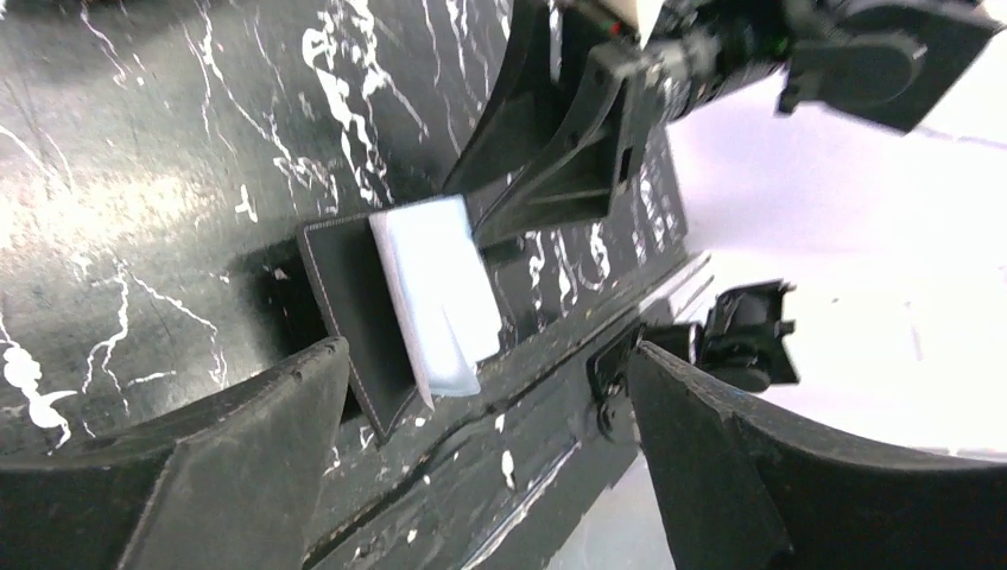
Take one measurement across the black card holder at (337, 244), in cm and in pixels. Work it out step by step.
Physical span: about 10.1 cm
Edge pixels: (329, 219), (394, 430)
Apparent span = sqrt((394 - 329)^2 + (430 - 219)^2) = 221 px
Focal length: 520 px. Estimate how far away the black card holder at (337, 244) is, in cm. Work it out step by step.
Depth = focal length * physical span / apparent span = 520 * 10.1 / 221 = 23.8 cm
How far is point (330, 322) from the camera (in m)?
0.219
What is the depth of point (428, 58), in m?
0.337
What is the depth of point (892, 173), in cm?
58.3
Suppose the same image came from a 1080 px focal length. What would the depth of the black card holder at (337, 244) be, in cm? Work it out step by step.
Depth = focal length * physical span / apparent span = 1080 * 10.1 / 221 = 49.4 cm
